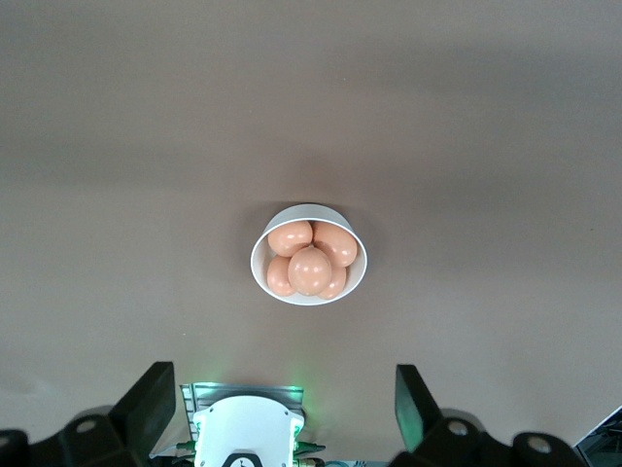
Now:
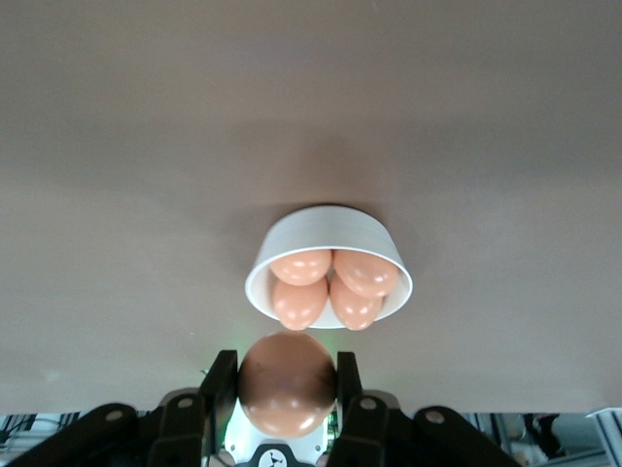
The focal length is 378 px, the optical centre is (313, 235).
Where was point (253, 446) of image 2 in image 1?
[222, 458]
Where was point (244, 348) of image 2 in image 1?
[227, 357]
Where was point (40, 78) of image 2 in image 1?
[151, 101]
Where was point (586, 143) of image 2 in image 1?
[467, 168]
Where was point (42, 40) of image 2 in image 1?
[161, 81]
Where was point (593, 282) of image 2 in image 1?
[499, 287]
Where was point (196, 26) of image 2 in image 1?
[249, 80]
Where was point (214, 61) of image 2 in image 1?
[254, 100]
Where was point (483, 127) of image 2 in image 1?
[405, 153]
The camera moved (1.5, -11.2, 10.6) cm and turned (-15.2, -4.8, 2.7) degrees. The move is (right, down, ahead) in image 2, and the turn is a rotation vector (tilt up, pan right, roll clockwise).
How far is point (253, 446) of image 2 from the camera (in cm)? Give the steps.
In image 1: (222, 458)
Lens distortion: small
With the camera's turn undone = (222, 458) rotated by (15.2, 4.8, -2.7) degrees = (270, 339)
Disparity in y = 339 - 446 = -107 px
Pixels from centre = 339 - 235 = 104 px
Depth = (focal length × move down - pixels from centre × move ahead) / disparity = (378 × (-11.2) - 104 × 10.6) / (-107) = (-4233.6 - 1102.4) / (-107) = -5336 / (-107) = 49.9 cm
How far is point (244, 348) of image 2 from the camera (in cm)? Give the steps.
In image 1: (227, 357)
Lens distortion: small
With the camera's turn undone = (227, 357) rotated by (15.2, 4.8, -2.7) degrees = (266, 255)
Disparity in y = 255 - 348 = -93 px
Pixels from centre = 255 - 235 = 20 px
Depth = (focal length × move down - pixels from centre × move ahead) / disparity = (378 × (-11.2) - 20 × 10.6) / (-93) = (-4233.6 - 212) / (-93) = -4445.6 / (-93) = 47.8 cm
